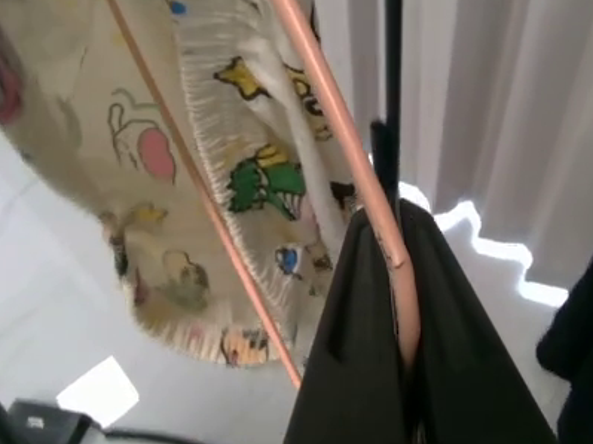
camera range to the point at (x=549, y=79): 0.97 m
greater camera distance (the point at (x=357, y=101), the point at (x=125, y=443)): The point at (x=357, y=101)
the point at (x=92, y=262) camera range: 1.57 m
depth to the point at (x=14, y=202): 1.81 m
